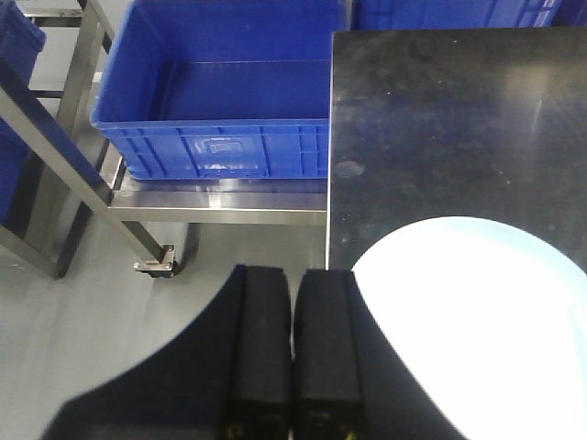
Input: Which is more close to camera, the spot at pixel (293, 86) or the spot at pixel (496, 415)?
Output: spot at pixel (496, 415)
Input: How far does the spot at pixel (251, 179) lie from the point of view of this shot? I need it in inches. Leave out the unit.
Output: 34.5
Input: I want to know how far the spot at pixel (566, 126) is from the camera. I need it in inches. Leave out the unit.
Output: 14.8
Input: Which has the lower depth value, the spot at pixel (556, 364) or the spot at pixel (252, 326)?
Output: spot at pixel (252, 326)
